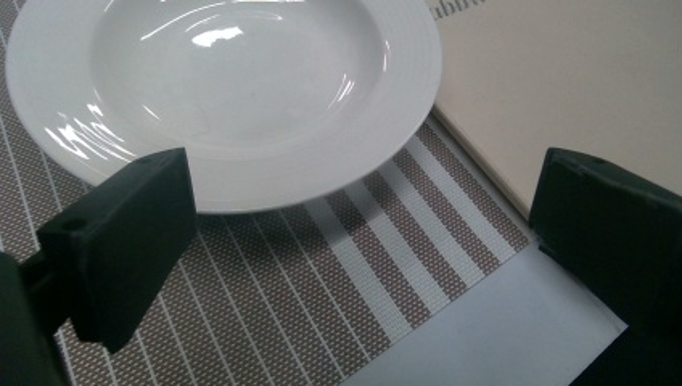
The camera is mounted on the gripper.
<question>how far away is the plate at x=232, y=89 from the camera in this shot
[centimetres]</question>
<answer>19.7 centimetres</answer>
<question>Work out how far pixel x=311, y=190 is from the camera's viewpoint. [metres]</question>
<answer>0.143 metres</answer>
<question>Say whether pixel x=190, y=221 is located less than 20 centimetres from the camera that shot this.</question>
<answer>yes</answer>
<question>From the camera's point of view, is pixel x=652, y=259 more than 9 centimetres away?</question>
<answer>no</answer>
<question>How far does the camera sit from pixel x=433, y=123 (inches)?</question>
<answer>8.2 inches</answer>
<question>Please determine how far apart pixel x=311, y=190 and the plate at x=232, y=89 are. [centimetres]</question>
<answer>9.3 centimetres</answer>
